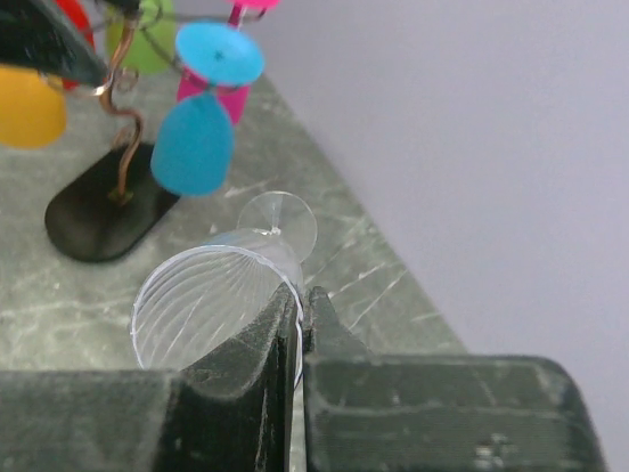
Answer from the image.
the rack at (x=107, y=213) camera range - 24.2 in
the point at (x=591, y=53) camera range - 18.1 in
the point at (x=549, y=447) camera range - 1.2 in
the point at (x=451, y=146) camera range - 24.9 in
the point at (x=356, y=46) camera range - 27.2 in
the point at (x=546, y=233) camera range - 22.5 in
